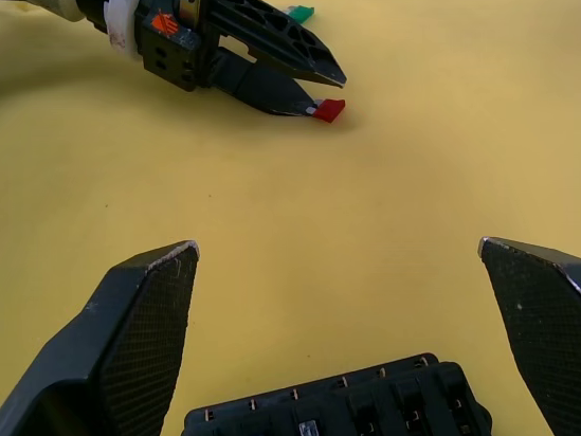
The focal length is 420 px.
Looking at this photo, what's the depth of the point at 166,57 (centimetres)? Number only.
21.5
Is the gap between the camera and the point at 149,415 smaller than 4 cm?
nope
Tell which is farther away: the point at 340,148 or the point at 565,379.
point at 340,148
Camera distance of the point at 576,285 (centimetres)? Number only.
6.9
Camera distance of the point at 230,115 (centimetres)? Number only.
23.9
